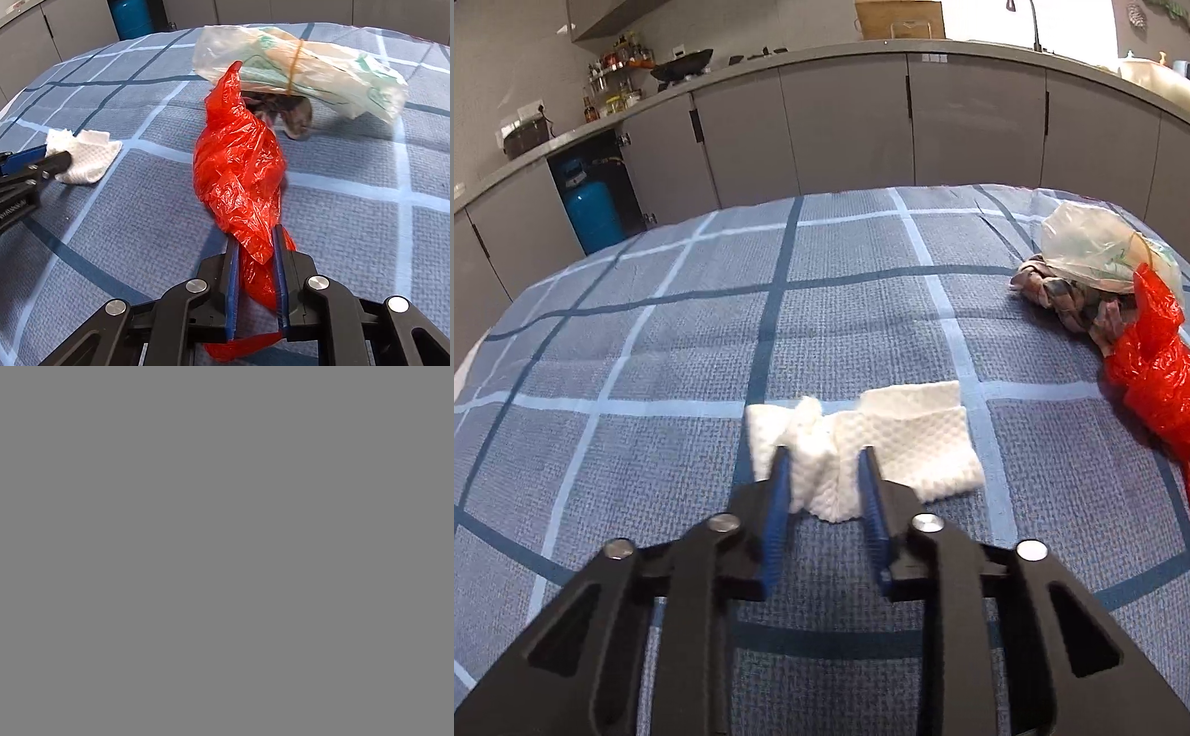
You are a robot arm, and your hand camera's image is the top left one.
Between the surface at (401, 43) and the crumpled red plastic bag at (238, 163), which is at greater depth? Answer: The surface at (401, 43)
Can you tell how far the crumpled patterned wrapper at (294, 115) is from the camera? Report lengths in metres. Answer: Around 0.174 m
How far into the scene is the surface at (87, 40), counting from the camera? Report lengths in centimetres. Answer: Around 123.3 cm
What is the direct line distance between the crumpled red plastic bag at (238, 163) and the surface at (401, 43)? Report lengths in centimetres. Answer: Around 33.0 cm
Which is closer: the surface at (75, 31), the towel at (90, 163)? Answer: The towel at (90, 163)
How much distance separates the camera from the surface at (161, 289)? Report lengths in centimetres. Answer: Around 13.1 cm
